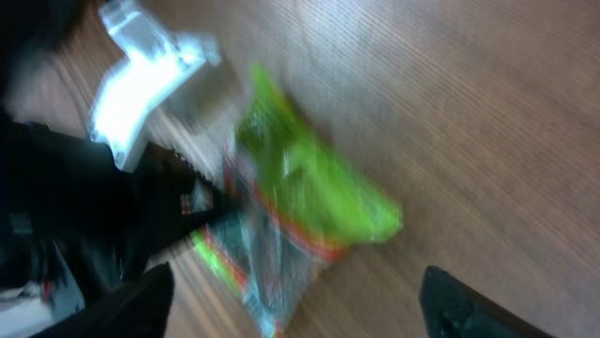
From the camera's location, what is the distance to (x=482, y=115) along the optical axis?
182mm

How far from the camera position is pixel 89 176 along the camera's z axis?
14.0 centimetres

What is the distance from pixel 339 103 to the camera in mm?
222

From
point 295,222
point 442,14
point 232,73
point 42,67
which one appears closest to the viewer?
point 442,14

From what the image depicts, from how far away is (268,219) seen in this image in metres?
0.238

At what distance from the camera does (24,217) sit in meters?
0.124

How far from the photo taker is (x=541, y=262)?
0.169 m

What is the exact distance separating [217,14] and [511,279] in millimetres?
299

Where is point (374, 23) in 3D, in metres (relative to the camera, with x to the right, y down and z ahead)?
(0.054, -0.100, 0.210)

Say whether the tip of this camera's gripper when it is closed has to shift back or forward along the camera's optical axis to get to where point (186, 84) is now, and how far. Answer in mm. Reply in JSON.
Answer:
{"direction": "forward", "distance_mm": 64}

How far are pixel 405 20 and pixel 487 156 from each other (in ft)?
0.336

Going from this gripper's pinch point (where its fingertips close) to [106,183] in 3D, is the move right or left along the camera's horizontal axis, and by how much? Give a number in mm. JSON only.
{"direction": "left", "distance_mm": 91}

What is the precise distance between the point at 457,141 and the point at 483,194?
0.035m

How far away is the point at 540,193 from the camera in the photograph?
0.555 feet

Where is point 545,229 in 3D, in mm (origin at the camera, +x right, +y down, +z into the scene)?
(139, 34, 168)

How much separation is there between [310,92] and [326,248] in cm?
11.7

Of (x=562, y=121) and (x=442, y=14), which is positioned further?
(x=442, y=14)

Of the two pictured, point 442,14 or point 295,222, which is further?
point 295,222

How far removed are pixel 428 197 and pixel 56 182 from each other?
0.200m

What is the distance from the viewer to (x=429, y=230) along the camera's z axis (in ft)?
0.639

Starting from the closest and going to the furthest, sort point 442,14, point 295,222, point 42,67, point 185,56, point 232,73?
point 185,56 < point 442,14 < point 295,222 < point 232,73 < point 42,67

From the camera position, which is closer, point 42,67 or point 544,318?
point 544,318

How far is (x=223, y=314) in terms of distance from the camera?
271mm

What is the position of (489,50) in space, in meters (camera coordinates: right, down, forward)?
(0.115, -0.070, 0.180)

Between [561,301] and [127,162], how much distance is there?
0.796 feet

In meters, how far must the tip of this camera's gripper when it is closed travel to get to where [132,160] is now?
0.108

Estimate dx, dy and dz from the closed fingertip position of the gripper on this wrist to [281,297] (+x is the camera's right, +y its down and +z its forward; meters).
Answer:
(-0.012, 0.066, 0.142)
